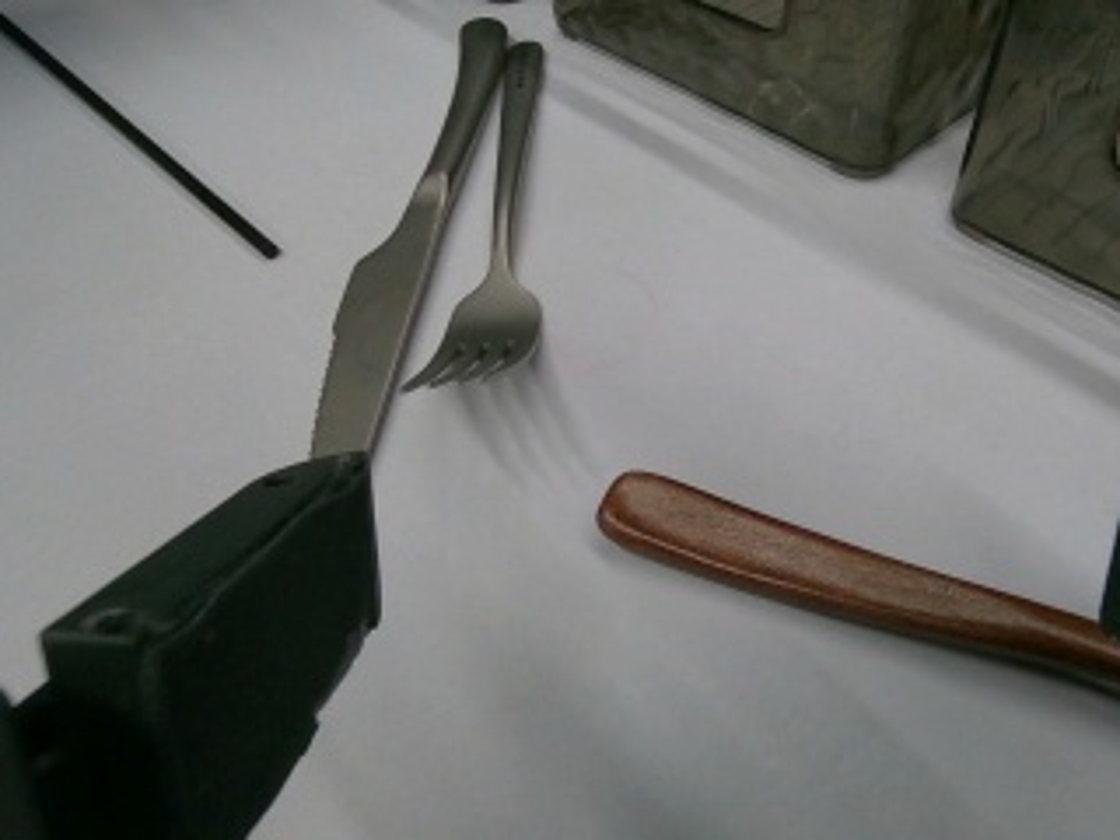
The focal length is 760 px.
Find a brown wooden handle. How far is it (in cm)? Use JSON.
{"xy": [673, 523], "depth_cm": 14.6}
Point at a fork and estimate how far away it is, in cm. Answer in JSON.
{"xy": [488, 341], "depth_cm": 18.2}
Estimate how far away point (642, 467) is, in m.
0.161
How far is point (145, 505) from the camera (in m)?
0.161
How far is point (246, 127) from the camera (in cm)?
25.7
